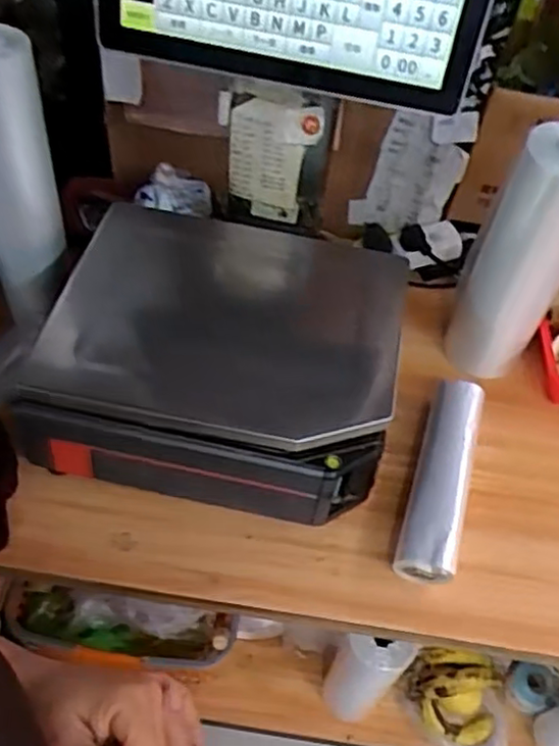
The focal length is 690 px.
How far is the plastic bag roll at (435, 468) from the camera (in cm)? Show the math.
Opposite edges: (456, 379), (423, 580)
Physical size: about 23.3 cm
Apparent size = sqrt((456 - 423)^2 + (580 - 379)^2) = 204 px
Depth = focal length * physical size / apparent size = 690 * 23.3 / 204 = 78.8 cm
